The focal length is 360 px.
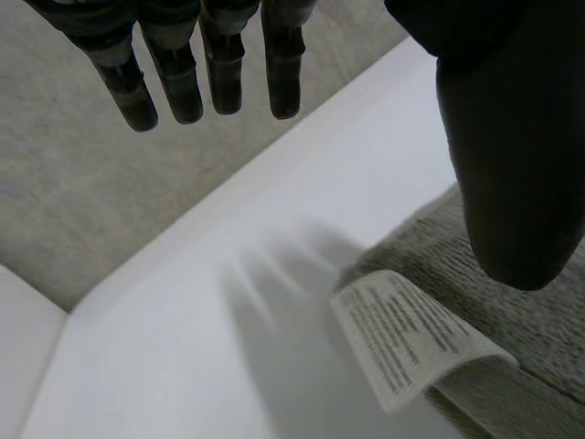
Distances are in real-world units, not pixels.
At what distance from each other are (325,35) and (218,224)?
356mm

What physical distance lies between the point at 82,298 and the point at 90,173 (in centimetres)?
18.9

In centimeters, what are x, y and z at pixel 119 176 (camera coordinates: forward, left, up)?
(50.7, 24.7, 6.5)

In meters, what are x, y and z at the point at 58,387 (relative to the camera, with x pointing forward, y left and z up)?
(0.347, 0.229, -0.161)

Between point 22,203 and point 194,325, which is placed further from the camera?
point 22,203

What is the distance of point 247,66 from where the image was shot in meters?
0.527

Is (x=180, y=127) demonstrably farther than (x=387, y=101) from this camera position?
Yes

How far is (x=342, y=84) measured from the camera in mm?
585

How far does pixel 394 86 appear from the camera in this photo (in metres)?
0.434

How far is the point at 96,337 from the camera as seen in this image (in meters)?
0.371

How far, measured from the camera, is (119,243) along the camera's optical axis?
1.743ft

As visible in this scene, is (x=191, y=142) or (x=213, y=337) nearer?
(x=213, y=337)

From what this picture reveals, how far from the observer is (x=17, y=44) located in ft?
1.402

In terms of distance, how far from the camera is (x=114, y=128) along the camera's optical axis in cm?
48.8

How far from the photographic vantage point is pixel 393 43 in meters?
0.597

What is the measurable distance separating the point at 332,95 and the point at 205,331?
0.451m

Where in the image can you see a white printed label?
[402,338]

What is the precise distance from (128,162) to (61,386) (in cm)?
29.3
